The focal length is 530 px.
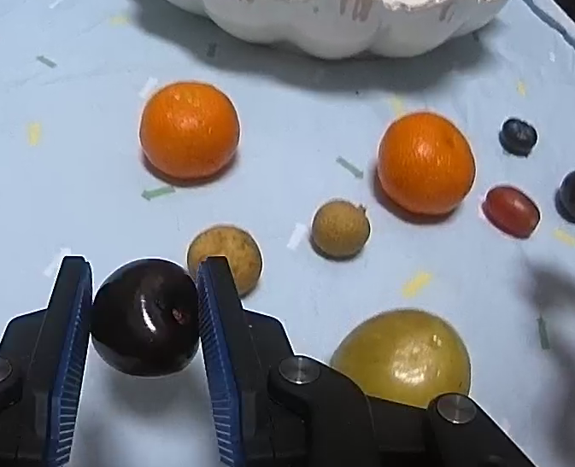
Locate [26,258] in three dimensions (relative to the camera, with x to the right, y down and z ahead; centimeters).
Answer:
(-10.2, 1.2, 19.0)

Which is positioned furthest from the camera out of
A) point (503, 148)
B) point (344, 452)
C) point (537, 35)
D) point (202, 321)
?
point (537, 35)

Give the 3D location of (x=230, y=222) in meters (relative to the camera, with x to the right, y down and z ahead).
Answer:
(-0.024, -0.005, 0.220)

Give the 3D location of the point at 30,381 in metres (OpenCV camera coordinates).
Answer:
(-0.037, 0.024, 0.071)

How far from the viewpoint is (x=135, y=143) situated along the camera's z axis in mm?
238

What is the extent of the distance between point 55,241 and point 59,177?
36 millimetres

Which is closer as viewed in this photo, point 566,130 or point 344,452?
point 344,452

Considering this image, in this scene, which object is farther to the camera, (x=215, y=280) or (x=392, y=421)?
(x=215, y=280)

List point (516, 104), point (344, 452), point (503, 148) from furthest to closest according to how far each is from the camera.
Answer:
point (516, 104)
point (503, 148)
point (344, 452)

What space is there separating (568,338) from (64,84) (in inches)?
11.09

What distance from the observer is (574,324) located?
0.211 meters

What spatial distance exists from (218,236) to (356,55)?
0.166 metres

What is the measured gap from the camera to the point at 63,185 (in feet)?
0.706

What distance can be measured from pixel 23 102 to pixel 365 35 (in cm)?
18.2

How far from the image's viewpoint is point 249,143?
0.250 m

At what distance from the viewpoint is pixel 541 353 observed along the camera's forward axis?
0.202 m

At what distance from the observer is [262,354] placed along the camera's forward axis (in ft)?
0.292

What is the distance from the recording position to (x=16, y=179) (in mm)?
212

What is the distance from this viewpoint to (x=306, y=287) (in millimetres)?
207

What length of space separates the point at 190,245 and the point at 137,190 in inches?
1.86

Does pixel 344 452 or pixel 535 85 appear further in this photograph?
pixel 535 85

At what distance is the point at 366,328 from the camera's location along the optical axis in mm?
163

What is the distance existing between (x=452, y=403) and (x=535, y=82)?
0.305 meters
